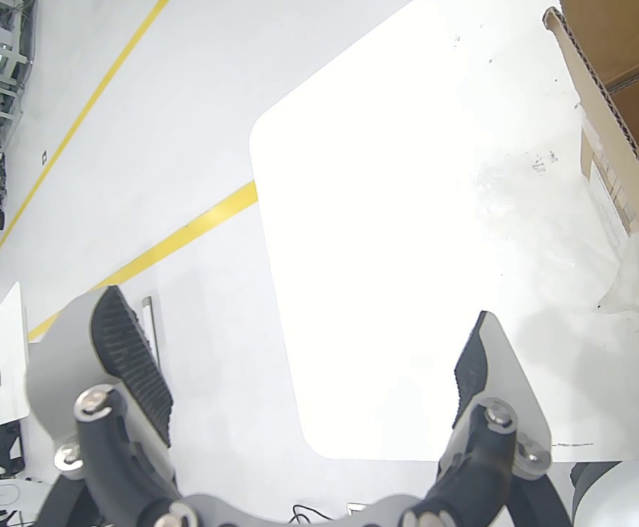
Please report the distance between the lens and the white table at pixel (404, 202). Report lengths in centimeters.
The white table at pixel (404, 202) sits about 47.1 cm away.
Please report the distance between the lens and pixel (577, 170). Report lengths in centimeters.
Pixel (577, 170) sits about 36.6 cm away.
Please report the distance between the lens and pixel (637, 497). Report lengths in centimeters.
Pixel (637, 497) sits about 50.6 cm away.
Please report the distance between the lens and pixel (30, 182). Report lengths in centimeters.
Pixel (30, 182) sits about 318.3 cm away.
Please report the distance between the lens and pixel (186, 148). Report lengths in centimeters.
Pixel (186, 148) sits about 176.8 cm away.
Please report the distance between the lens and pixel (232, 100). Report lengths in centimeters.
Pixel (232, 100) sits about 159.6 cm away.
